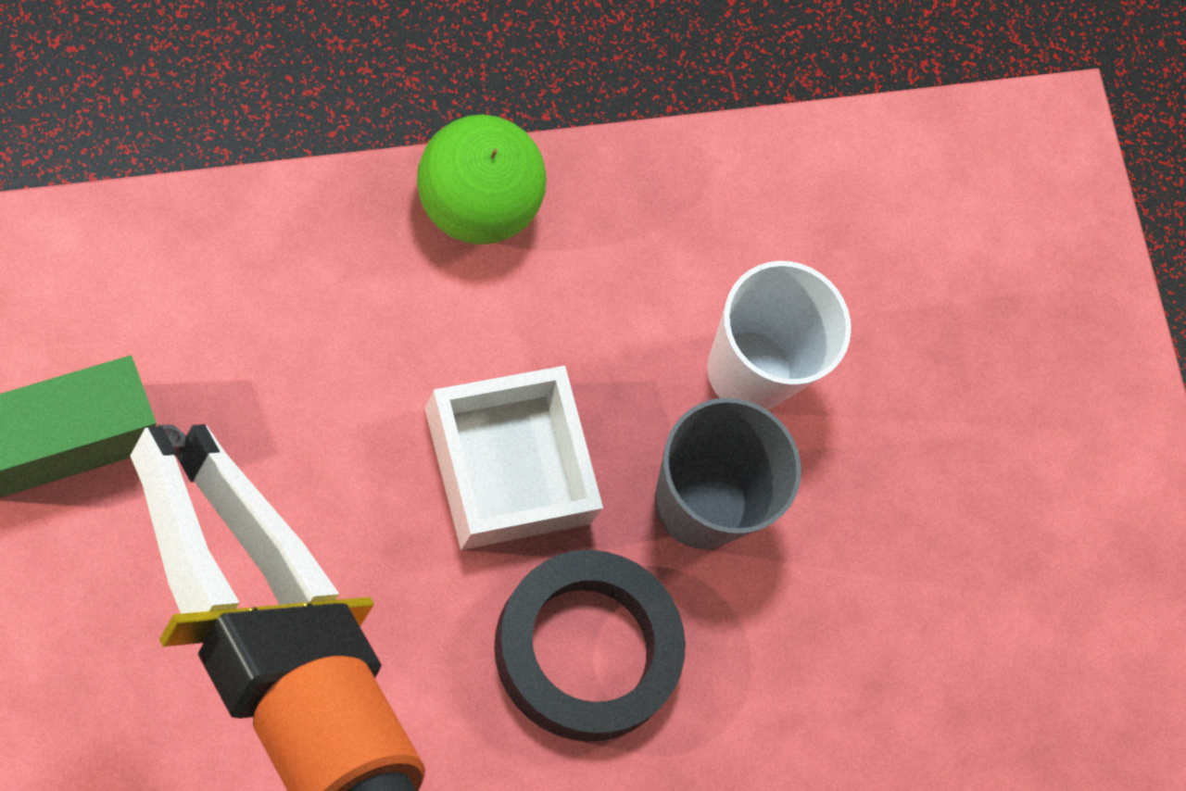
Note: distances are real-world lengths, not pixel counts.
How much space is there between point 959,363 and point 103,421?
562mm

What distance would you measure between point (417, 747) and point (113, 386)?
282mm

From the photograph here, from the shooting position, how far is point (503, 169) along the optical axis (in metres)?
2.032

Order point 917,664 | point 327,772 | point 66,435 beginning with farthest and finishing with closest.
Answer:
1. point 917,664
2. point 66,435
3. point 327,772

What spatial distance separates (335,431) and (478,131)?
20.5 cm

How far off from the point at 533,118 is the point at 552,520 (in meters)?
0.958

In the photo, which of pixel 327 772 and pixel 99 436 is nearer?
pixel 327 772

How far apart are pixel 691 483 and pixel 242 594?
0.957 ft

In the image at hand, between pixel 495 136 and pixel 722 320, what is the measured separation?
18.1 centimetres

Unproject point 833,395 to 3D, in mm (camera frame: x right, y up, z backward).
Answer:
(154, 0, -2111)

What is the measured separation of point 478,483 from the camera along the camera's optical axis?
203.8cm

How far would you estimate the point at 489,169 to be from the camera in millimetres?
2030

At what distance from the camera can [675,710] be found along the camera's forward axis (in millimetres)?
2021

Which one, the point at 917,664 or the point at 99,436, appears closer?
the point at 99,436

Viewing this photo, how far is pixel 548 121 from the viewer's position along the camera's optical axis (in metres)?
2.916

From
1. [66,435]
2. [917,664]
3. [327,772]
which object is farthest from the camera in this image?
[917,664]

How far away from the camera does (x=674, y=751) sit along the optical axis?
2.013 metres

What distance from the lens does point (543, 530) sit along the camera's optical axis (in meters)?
2.031

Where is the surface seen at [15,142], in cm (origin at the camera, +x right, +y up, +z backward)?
(-49.1, 21.6, -280.5)

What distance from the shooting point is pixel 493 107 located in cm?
290.9

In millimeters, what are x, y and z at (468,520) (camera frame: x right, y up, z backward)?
(-75, -75, -1995)

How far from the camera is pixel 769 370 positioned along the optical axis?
6.899 ft

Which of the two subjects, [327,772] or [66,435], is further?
[66,435]
